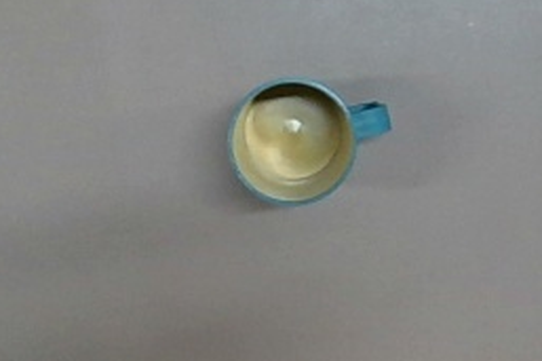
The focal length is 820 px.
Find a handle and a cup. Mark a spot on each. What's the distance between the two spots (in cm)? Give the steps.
Handle: pixel (372, 123), depth ≈ 57.9 cm
Cup: pixel (298, 134), depth ≈ 61.1 cm
Gap in the image plane ≈ 5.2 cm
Depth gap = 61.1 − 57.9 = 3.2 cm
Total distance = √(gap in the image plane² + depth gap²) = √(5.2² + 3.2²) = 6.1 cm
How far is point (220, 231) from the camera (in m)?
0.631
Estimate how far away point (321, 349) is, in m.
0.649
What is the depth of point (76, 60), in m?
0.606
